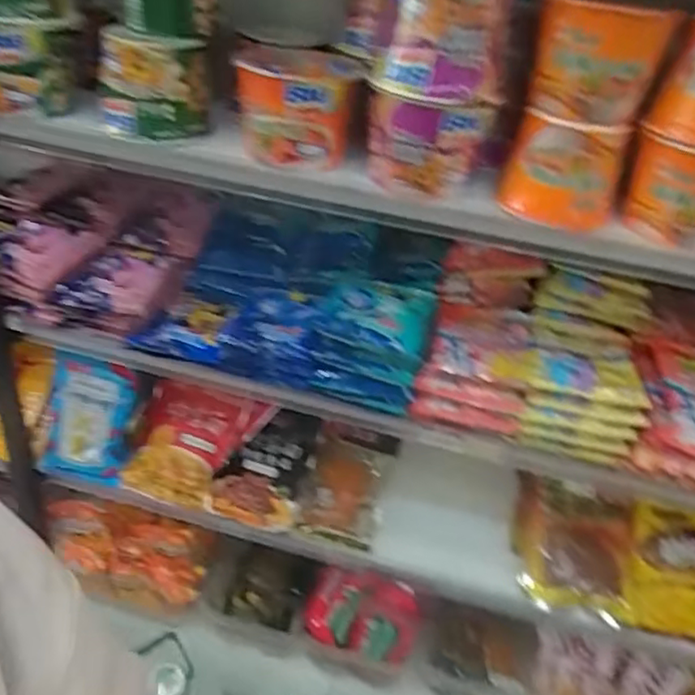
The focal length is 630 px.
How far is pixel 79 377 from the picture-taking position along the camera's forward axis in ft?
3.314

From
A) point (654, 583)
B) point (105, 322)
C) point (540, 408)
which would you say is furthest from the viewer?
point (654, 583)

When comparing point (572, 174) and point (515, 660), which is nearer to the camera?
point (572, 174)

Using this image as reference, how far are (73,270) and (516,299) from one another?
2.071 ft

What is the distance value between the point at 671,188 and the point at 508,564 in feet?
2.153

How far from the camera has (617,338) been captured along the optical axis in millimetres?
836

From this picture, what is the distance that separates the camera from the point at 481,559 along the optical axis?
3.430ft

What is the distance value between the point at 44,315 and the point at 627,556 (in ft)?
3.106

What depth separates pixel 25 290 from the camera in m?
0.877

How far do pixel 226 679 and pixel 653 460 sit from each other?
97.3 cm

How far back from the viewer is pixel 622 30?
56.4 cm

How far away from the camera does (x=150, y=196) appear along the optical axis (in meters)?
1.041

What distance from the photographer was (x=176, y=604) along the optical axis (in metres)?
1.184

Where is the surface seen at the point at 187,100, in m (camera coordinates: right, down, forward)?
(-0.192, -0.297, 0.740)

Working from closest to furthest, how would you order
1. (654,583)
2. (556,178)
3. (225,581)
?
(556,178), (654,583), (225,581)

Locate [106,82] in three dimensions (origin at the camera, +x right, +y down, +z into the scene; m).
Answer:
(-0.292, -0.322, 0.745)

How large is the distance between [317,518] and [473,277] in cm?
47.3

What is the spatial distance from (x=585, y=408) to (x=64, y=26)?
0.775 meters

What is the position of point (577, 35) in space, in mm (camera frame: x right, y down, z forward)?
(216, -292, 577)

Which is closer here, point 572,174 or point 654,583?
point 572,174

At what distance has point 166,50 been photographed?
71.0 cm

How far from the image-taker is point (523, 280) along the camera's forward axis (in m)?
0.837

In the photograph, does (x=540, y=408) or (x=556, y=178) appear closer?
(x=556, y=178)
